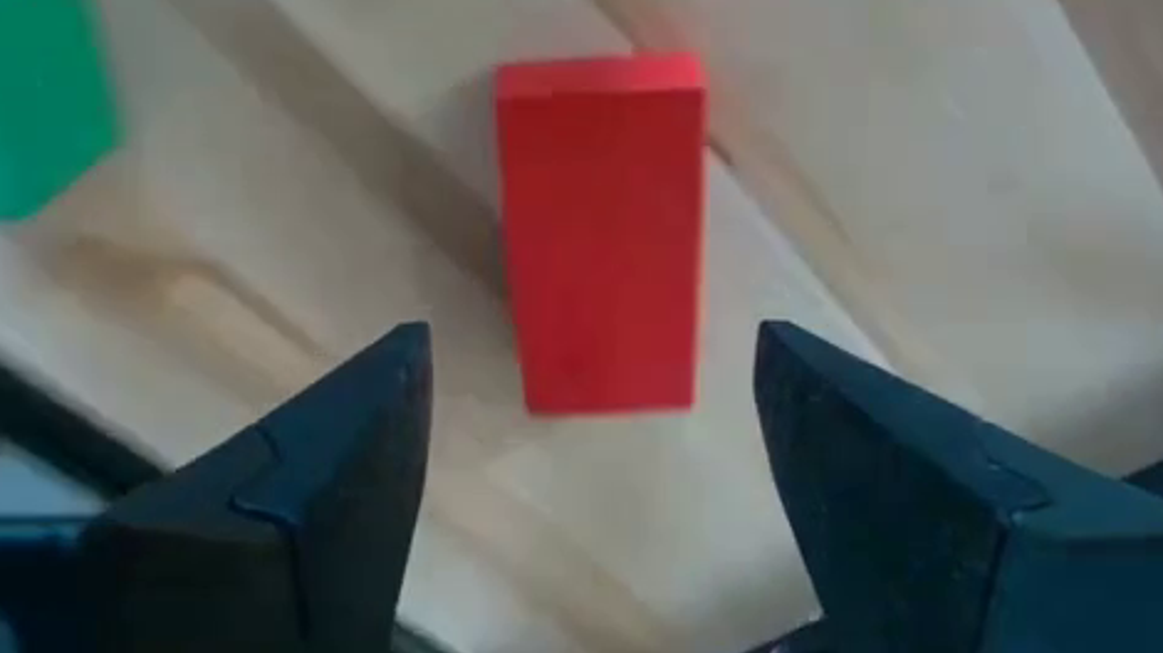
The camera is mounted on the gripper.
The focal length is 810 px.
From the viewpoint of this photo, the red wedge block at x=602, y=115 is 4.5 in away.
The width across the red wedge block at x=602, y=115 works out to 1.2 in.
